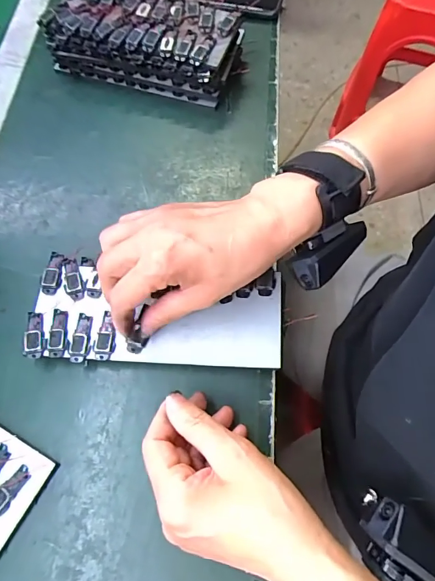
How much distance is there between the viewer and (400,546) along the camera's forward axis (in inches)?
9.16

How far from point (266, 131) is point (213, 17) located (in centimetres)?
12.5

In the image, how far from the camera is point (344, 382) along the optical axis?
1.312ft

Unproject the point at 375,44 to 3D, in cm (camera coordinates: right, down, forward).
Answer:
(39.2, -60.8, 101.6)

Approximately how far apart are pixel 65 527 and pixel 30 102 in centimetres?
43.2

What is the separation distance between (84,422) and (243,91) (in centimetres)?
36.9

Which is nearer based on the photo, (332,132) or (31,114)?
(31,114)

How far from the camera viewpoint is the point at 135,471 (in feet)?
0.990

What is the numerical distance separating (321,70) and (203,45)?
118.9cm

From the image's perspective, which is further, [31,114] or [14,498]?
[31,114]

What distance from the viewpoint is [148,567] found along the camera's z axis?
27.6 cm

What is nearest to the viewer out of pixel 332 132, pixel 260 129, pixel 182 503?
pixel 182 503

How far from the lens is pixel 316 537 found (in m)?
0.223

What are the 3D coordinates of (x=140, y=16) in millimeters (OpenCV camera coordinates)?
(-79, -283, 423)

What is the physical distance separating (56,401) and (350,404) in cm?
25.2

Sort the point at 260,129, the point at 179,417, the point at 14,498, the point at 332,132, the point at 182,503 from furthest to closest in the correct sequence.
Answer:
the point at 332,132
the point at 260,129
the point at 14,498
the point at 179,417
the point at 182,503

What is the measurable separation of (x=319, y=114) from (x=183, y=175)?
112.7 centimetres

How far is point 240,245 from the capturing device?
0.888 feet

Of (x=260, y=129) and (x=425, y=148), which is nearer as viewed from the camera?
(x=425, y=148)

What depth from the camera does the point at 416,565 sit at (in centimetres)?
23.4

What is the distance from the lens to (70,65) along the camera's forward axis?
46.2 cm

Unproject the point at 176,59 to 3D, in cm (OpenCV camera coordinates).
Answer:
(-4.1, -22.9, 40.6)

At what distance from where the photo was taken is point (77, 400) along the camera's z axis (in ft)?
1.063
